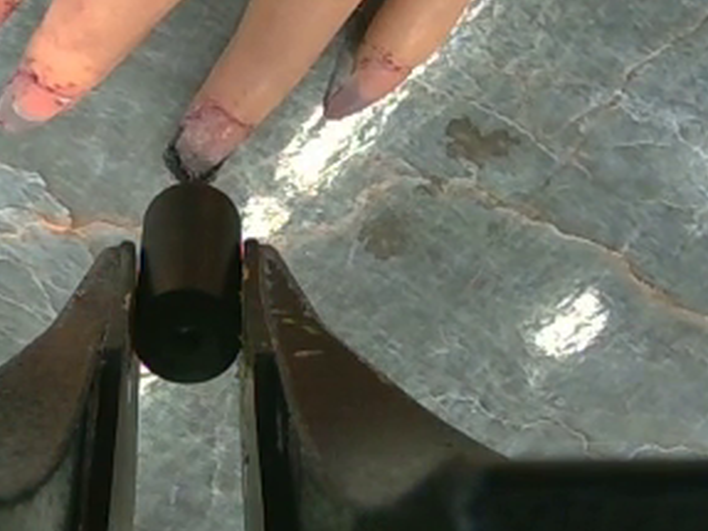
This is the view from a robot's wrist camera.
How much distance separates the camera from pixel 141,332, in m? about 0.133 m
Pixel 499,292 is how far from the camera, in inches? about 8.0 in
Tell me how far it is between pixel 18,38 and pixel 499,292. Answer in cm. about 10.7 cm
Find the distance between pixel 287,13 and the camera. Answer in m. about 0.148 m
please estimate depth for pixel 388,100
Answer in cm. about 17.7 cm
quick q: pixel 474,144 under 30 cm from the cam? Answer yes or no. yes
